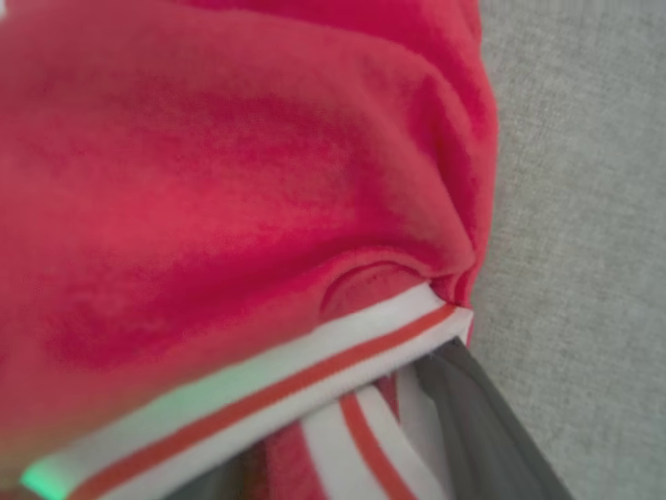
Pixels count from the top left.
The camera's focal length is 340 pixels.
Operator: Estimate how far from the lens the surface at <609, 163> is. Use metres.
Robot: 0.079 metres
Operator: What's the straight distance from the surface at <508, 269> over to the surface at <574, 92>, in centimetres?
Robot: 4.7 centimetres
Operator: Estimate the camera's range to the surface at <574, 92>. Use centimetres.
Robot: 7.9 centimetres
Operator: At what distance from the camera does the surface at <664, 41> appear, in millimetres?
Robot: 80 millimetres
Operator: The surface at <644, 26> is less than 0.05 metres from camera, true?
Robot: no
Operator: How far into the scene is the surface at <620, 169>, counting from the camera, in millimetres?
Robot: 79 millimetres
